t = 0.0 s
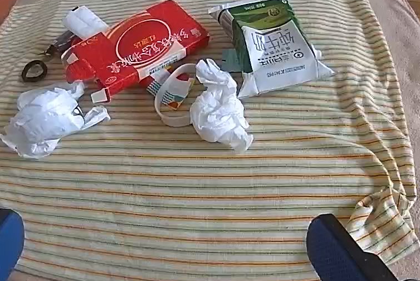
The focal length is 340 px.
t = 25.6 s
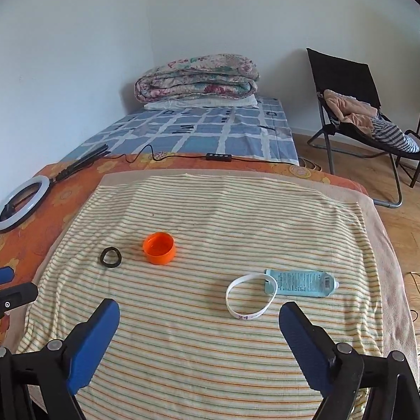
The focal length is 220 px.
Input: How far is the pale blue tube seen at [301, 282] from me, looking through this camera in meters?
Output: ~0.263 meters.
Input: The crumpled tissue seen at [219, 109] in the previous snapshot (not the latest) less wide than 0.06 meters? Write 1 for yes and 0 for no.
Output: 1
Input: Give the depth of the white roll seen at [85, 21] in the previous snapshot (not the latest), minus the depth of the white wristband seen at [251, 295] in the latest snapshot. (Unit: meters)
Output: 0.135 meters.
